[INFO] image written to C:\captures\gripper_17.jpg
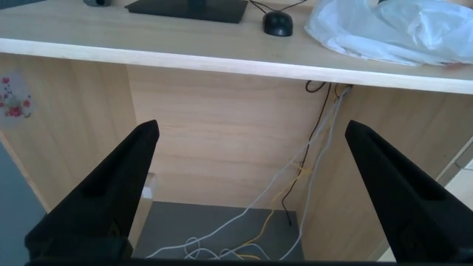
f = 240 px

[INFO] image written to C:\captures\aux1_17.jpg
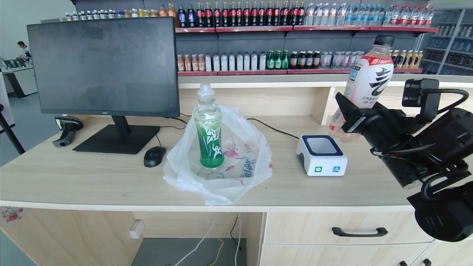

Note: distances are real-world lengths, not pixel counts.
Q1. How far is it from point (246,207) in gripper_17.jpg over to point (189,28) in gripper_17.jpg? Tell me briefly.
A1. Approximately 0.914 m.

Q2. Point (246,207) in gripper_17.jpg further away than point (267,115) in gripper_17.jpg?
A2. Yes

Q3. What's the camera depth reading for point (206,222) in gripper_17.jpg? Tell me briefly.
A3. Roughly 1.074 m from the viewpoint.

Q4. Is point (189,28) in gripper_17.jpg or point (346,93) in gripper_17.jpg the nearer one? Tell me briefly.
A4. Closer: point (189,28) in gripper_17.jpg

